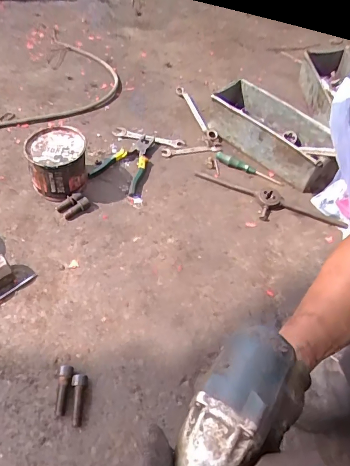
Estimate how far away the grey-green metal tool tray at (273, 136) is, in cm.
88.0
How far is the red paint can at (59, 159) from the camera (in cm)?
79.6
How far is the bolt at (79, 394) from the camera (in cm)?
56.2
